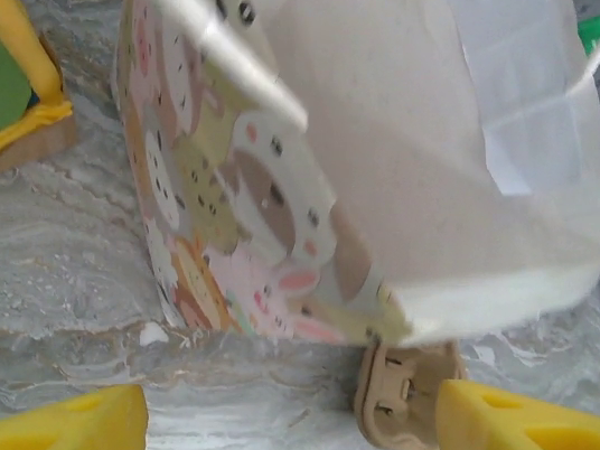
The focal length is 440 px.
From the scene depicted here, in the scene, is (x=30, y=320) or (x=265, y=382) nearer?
(x=30, y=320)

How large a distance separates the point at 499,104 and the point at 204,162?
0.140 m

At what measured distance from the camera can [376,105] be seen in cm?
27.2

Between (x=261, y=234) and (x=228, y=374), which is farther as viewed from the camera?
(x=228, y=374)

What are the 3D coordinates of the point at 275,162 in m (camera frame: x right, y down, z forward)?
(-0.007, -0.017, 0.120)

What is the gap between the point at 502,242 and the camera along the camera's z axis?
0.678 ft

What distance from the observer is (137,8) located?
0.208 metres

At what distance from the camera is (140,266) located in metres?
0.339

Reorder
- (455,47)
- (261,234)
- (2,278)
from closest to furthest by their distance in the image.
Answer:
(261,234), (455,47), (2,278)

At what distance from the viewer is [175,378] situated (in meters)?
0.336

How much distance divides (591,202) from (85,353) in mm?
320

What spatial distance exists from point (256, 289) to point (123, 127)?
0.202 meters

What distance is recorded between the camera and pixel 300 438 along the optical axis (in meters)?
0.376

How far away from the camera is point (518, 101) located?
200 mm

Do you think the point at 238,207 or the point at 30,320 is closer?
the point at 238,207

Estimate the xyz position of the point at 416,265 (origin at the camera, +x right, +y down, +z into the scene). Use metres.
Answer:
(0.065, 0.023, 0.247)

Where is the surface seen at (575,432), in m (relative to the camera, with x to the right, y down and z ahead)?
(0.044, 0.033, 0.069)

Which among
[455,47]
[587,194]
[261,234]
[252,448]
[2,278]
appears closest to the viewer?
[261,234]

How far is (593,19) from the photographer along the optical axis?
11.61 inches

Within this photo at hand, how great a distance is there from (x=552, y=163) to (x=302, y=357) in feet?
0.878

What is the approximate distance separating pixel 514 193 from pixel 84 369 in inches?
11.81

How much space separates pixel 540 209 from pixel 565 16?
0.078m

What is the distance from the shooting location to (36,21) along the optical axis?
0.332 meters
